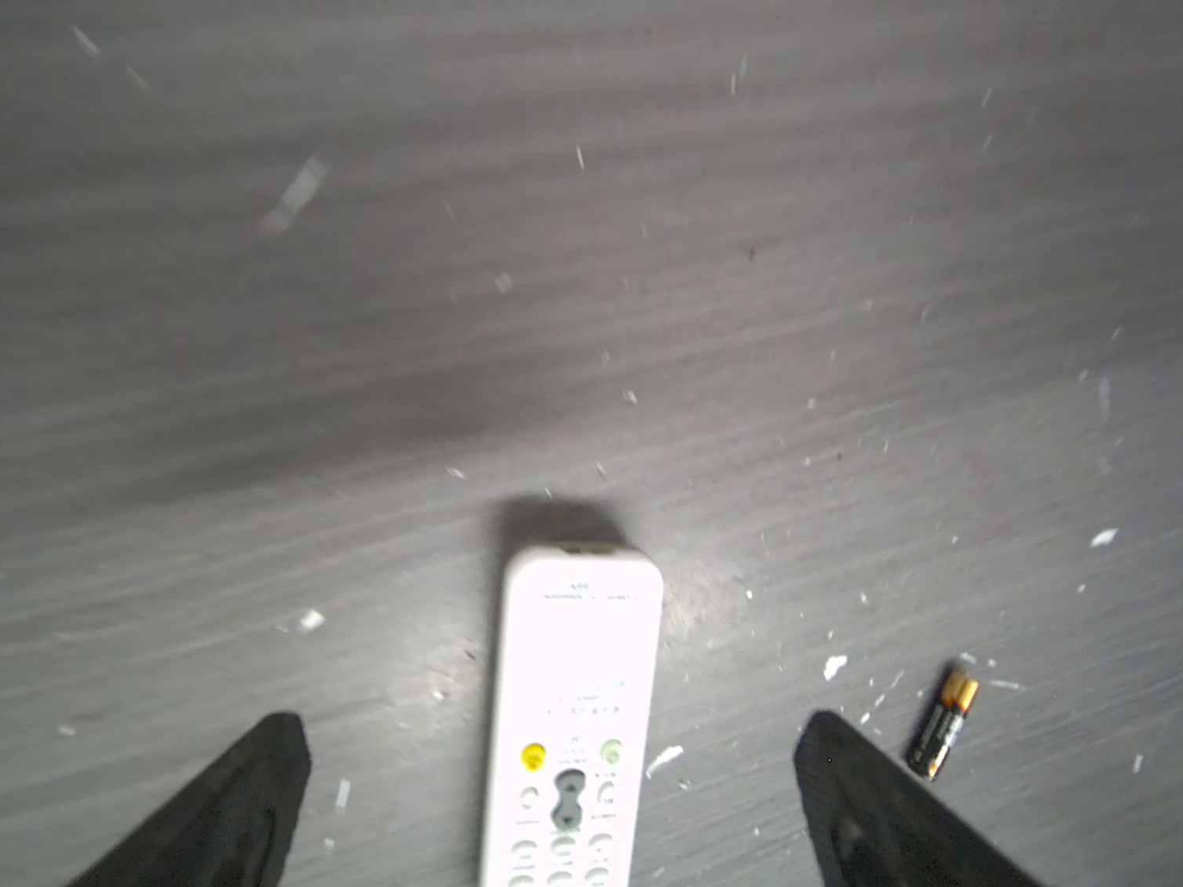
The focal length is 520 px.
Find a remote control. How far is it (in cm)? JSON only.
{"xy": [580, 606], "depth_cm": 15.8}
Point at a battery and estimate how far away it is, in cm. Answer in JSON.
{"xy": [955, 700], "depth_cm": 21.3}
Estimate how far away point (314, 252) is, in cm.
14.9
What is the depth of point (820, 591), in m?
0.200
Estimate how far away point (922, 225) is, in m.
0.189
